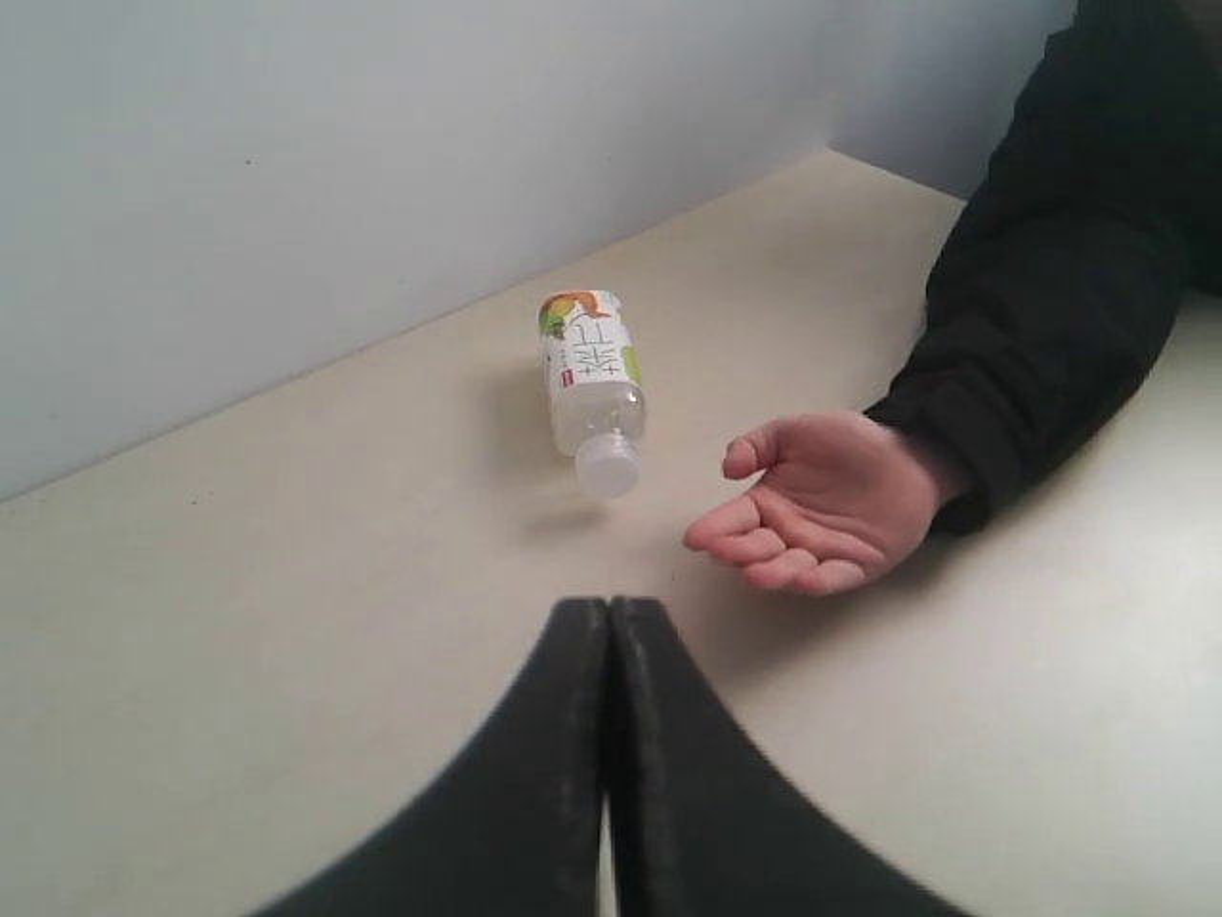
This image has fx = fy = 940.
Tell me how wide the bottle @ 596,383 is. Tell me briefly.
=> In reality, the bottle @ 596,383 is 2.3 inches wide.
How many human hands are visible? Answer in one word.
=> One
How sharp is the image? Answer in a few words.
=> Slightly soft and grainy
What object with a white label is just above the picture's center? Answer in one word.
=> Bottle
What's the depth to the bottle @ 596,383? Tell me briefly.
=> The depth of the bottle @ 596,383 is 23.3 inches.
